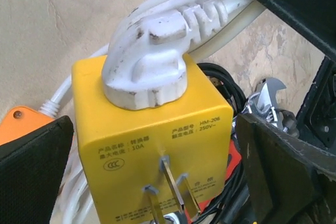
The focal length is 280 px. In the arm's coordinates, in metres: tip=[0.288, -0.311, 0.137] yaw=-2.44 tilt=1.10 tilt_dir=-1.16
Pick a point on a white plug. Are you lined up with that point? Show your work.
White plug: at (147, 63)
Where the gripper would land, going straight down: (158, 118)
Error right in the image ~ -0.026 m
Error up in the image ~ 0.019 m
Image right, in the arm's axes = (cos(yaw), sin(yaw)) = (cos(-2.44), sin(-2.44)) = (-0.764, -0.645)
Image up, in the arm's axes = (-sin(yaw), cos(yaw)) = (0.645, -0.764)
Move = error right * image right + error up * image up = -0.026 * (-0.764, -0.645) + 0.019 * (0.645, -0.764) = (0.032, 0.002) m
Goal = tip + move = (0.288, -0.311) + (0.032, 0.002) = (0.320, -0.309) m
Length of the move = sqrt(0.032**2 + 0.002**2) = 0.032 m
Lined up (within 0.02 m)? 0.032 >= 0.02, so no
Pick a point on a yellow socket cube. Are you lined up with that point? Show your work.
Yellow socket cube: at (154, 129)
Where the gripper would land, going straight down: (158, 118)
Error right in the image ~ -0.022 m
Error up in the image ~ -0.005 m
Image right, in the arm's axes = (cos(yaw), sin(yaw)) = (cos(-2.44), sin(-2.44)) = (-0.764, -0.645)
Image up, in the arm's axes = (-sin(yaw), cos(yaw)) = (0.645, -0.764)
Move = error right * image right + error up * image up = -0.022 * (-0.764, -0.645) + (-0.005) * (0.645, -0.764) = (0.014, 0.018) m
Goal = tip + move = (0.288, -0.311) + (0.014, 0.018) = (0.302, -0.293) m
Length of the move = sqrt(0.014**2 + 0.018**2) = 0.023 m
Lined up (within 0.02 m)? 0.023 >= 0.02, so no
